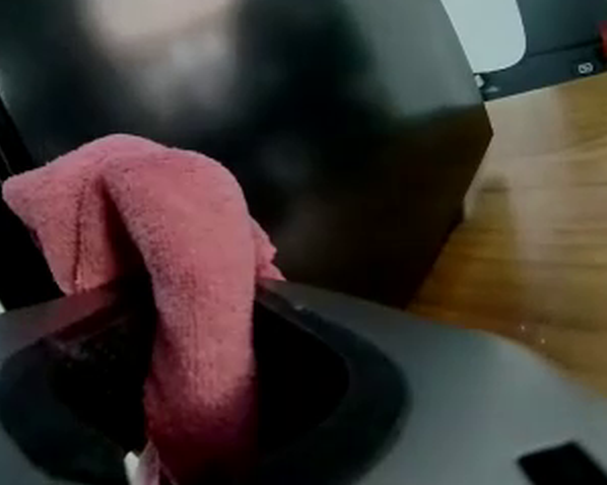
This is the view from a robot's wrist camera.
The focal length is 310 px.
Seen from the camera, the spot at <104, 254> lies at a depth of 9 centimetres.
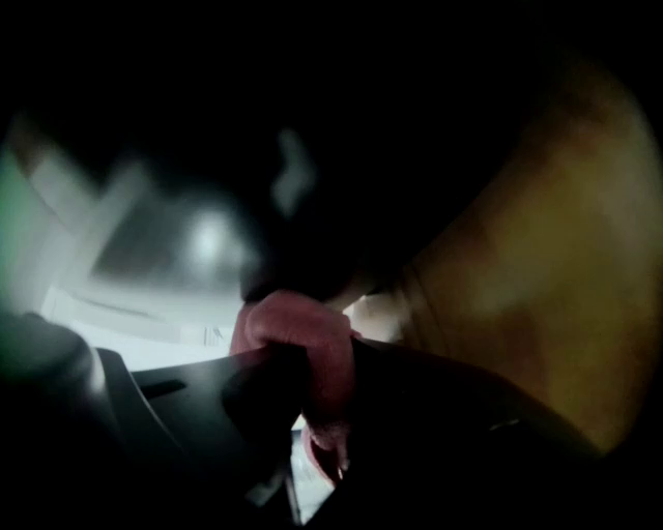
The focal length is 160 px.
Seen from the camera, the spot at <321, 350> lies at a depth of 9 centimetres.
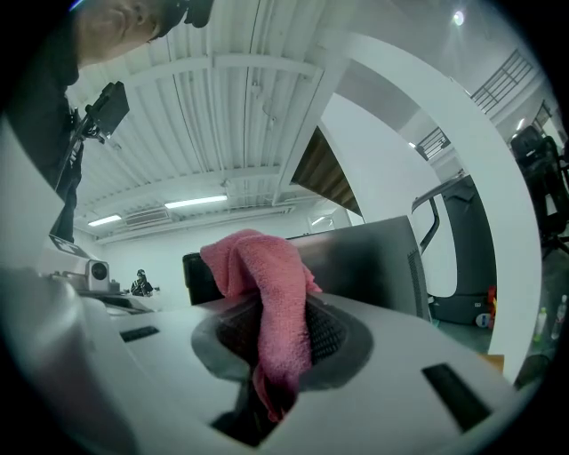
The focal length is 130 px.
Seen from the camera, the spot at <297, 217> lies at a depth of 421 centimetres.
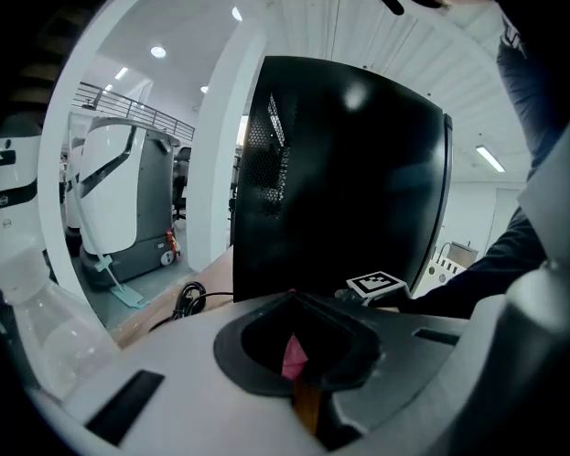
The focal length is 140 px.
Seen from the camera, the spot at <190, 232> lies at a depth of 99 centimetres.
